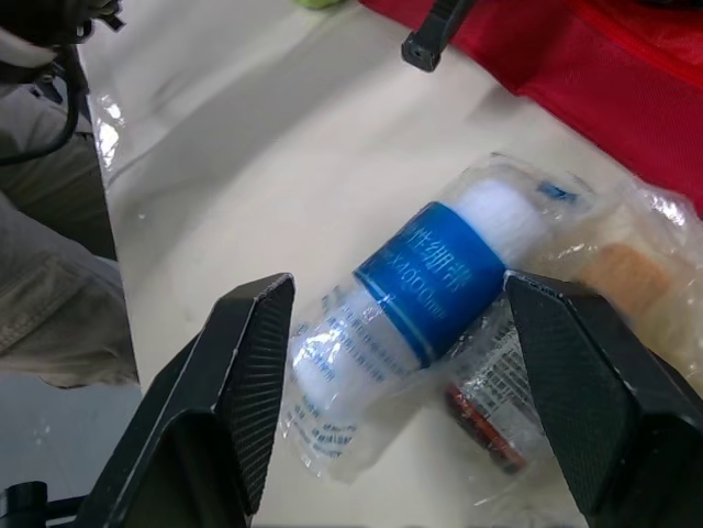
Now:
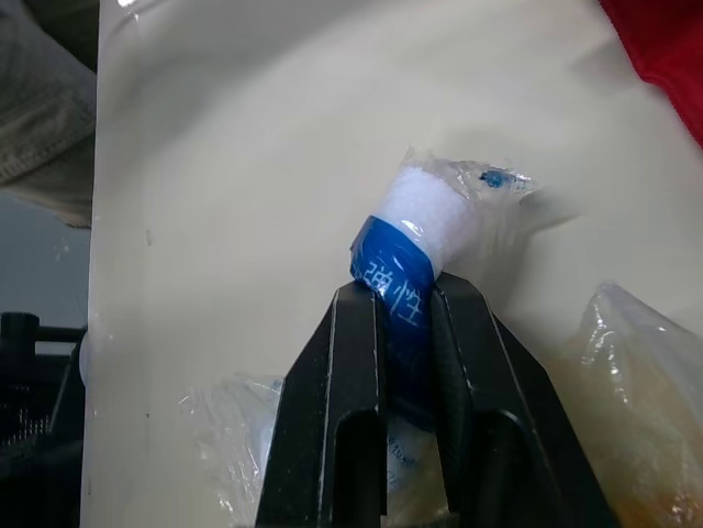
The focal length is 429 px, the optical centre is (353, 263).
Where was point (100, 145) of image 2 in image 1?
[121, 261]
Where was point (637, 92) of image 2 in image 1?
[517, 103]
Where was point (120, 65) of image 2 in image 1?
[126, 199]
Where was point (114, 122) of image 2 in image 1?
[131, 240]
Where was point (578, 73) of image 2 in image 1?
[476, 103]
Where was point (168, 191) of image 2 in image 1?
[193, 274]
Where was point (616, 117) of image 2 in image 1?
[510, 120]
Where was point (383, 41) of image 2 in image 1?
[338, 122]
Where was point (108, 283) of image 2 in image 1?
[154, 361]
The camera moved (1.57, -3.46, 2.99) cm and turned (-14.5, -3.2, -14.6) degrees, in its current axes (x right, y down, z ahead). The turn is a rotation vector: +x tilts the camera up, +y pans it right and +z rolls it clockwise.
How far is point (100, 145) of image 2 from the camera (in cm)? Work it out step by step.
Match in image 1: (121, 261)
Lens distortion: small
With the camera's turn undone = (121, 261) rotated by (14.5, 3.2, 14.6) degrees = (162, 95)
Disparity in x = 162 - 100 = 62 px
Pixels from centre = 162 - 353 = -191 px
Depth = (focal length * move right - pixels from centre * move ahead) / disparity = (429 * 1.57 - (-191) * 2.99) / 62 = (673.53 - (-571.09)) / 62 = 1244.62 / 62 = 20.1 cm
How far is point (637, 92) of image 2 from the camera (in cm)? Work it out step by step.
Match in image 1: (517, 103)
Lens distortion: small
With the camera's turn undone = (517, 103) rotated by (14.5, 3.2, 14.6) degrees = (625, 19)
Disparity in y = 19 - 92 = -73 px
Pixels from centre = 19 - 263 = -244 px
Depth = (focal length * move down - pixels from centre * move ahead) / disparity = (429 * (-3.46) - (-244) * 2.99) / (-73) = (-1484.34 - (-729.56)) / (-73) = -754.78 / (-73) = 10.3 cm
